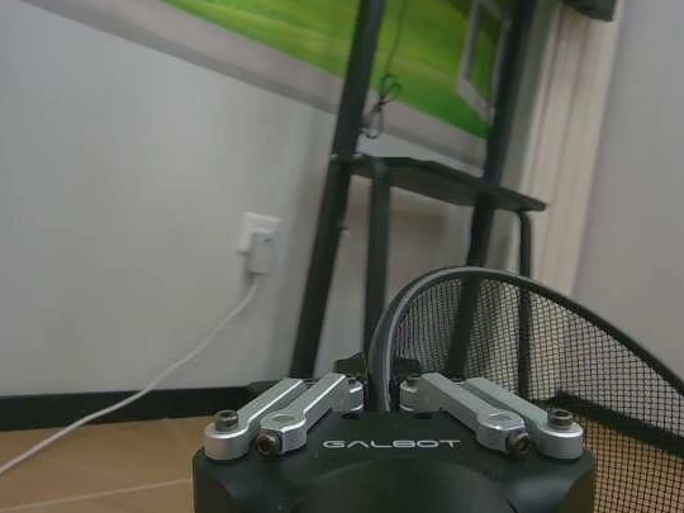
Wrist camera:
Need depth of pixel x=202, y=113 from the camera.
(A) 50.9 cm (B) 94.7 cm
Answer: B
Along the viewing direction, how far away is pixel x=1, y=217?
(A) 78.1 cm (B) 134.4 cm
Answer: A
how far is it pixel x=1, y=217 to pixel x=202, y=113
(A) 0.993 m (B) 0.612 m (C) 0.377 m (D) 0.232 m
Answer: C
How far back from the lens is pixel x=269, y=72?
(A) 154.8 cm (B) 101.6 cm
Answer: B
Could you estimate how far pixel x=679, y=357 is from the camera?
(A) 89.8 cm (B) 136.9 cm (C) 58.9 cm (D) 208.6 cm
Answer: B
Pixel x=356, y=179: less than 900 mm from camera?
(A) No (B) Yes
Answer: A
